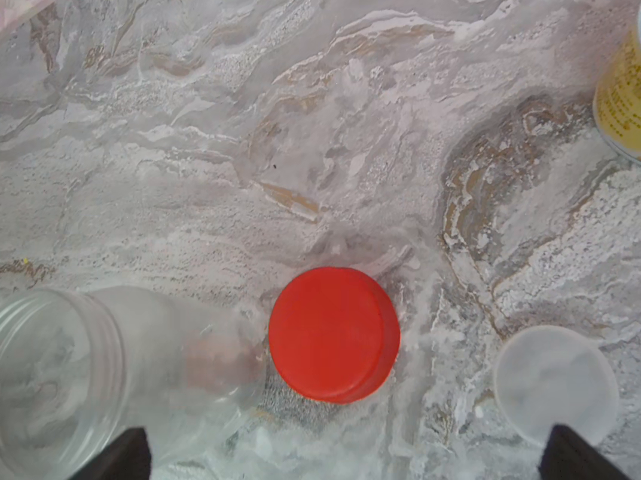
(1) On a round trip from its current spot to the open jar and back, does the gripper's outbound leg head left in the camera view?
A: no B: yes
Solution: B
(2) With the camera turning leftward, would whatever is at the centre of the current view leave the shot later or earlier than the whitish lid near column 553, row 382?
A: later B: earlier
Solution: A
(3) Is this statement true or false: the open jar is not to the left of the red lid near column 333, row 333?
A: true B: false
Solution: B
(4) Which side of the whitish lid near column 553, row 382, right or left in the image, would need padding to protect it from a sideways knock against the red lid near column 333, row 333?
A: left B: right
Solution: A
